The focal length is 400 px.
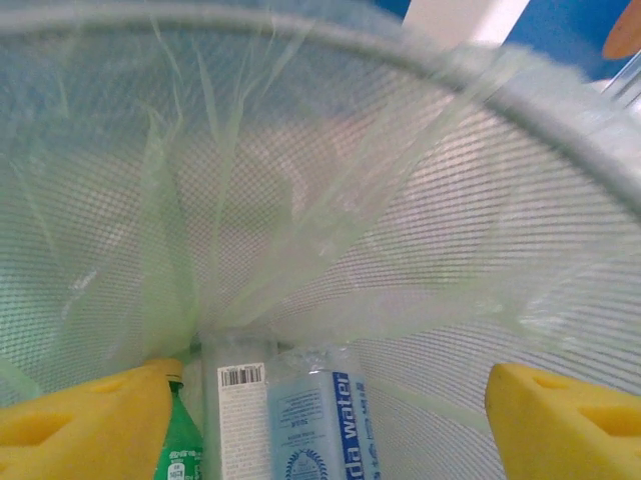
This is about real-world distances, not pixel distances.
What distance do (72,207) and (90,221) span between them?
0.011 m

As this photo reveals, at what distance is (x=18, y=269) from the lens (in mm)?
143

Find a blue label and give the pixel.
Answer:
[309, 420]

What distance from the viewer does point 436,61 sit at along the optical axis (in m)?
0.129

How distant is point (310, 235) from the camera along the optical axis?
7.71 inches

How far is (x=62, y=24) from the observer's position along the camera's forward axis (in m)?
0.104

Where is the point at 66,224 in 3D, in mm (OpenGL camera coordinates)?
(-97, 6, -149)

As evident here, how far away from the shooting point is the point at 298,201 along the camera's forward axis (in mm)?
183

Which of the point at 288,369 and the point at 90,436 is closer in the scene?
the point at 90,436

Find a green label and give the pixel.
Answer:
(180, 455)

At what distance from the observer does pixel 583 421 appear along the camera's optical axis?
6.4cm

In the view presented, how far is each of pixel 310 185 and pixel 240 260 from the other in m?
0.071

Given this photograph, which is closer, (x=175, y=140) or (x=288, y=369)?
(x=175, y=140)

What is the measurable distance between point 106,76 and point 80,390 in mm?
91

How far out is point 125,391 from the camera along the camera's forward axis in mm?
78

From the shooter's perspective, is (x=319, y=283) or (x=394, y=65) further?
(x=319, y=283)

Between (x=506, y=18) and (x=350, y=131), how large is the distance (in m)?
0.270

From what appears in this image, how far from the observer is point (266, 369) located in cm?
26.4

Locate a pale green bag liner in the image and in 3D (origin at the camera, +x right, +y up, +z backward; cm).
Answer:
(201, 201), at (-5.4, 1.7, -17.8)

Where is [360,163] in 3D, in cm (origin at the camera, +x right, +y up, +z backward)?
(1.6, 3.0, -15.7)
